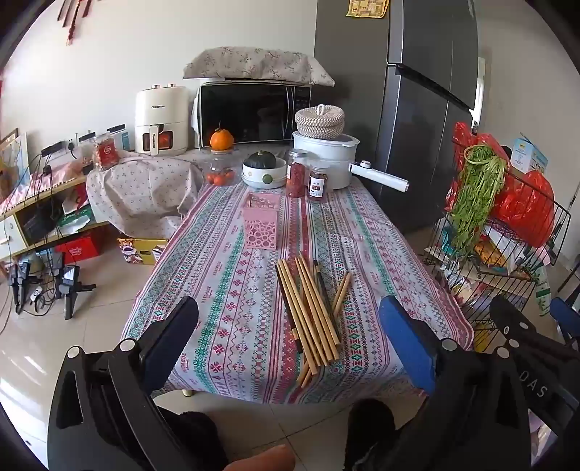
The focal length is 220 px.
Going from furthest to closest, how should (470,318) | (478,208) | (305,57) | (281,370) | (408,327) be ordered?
(305,57)
(470,318)
(478,208)
(281,370)
(408,327)

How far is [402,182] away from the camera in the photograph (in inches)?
24.70

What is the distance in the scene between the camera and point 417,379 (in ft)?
0.214

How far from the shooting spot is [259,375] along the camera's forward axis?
0.855 feet

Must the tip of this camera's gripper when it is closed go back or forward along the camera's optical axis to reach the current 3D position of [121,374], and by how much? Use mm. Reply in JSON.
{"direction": "back", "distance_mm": 83}

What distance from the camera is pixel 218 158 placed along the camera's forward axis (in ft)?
2.336

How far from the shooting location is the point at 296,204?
2.193 ft

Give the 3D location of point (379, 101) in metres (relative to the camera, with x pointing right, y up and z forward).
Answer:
(0.348, 0.525, 0.703)

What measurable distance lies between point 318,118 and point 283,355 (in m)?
0.636

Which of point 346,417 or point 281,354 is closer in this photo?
point 281,354

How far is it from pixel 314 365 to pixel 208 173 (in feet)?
2.330

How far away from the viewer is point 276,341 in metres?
0.297

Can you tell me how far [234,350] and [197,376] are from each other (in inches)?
2.99

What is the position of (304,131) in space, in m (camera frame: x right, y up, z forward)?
(0.048, 0.341, 0.666)

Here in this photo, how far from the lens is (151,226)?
0.841 metres

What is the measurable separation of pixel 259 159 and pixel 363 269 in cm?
49.9

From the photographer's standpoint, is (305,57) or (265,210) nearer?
(265,210)

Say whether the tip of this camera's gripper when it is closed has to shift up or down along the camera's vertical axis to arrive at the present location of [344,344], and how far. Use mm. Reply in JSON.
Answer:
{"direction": "down", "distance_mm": 124}

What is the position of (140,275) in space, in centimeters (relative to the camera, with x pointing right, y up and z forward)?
(-63.6, -16.3, 78.6)

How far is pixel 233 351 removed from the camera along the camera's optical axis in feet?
0.912

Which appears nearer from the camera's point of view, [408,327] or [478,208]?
[408,327]

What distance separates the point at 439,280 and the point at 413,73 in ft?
2.478

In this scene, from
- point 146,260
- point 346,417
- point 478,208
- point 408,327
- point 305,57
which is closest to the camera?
point 408,327

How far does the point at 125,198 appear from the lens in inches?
27.35

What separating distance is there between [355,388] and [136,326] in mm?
368

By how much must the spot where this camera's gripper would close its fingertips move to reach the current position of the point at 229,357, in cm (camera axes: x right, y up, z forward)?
(-8.3, -13.3, 14.0)

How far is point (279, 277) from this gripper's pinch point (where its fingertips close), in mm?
286
